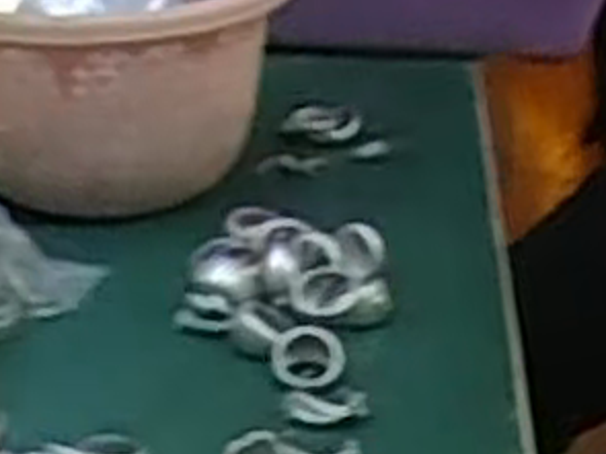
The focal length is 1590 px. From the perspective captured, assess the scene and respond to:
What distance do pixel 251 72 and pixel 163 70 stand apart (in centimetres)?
3.6

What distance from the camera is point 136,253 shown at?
567 millimetres

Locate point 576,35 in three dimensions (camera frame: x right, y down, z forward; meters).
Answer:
(0.127, -0.089, 0.756)

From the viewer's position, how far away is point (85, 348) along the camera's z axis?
1.672 feet

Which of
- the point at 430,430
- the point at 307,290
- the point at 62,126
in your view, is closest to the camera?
the point at 430,430

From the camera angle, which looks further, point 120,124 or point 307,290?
point 120,124

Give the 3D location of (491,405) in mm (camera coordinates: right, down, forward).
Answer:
(56, 53, 475)

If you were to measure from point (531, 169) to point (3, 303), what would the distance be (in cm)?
63.2

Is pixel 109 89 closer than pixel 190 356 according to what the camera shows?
No

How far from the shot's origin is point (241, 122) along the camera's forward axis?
596 mm

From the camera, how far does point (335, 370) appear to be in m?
0.49

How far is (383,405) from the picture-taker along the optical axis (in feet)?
1.54

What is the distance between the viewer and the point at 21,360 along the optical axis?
1.621 ft

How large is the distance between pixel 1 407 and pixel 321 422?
94mm

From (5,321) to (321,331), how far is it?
103mm

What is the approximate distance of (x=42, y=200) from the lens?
60.6 cm

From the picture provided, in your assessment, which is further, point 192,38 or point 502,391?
point 192,38

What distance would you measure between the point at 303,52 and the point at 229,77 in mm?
192

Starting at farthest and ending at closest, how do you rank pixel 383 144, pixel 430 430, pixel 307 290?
1. pixel 383 144
2. pixel 307 290
3. pixel 430 430

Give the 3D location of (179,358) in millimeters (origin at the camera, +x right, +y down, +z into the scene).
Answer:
(-39, 42, 502)

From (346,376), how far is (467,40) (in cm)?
30.0

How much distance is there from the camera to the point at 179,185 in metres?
0.61

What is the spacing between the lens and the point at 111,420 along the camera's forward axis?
464mm
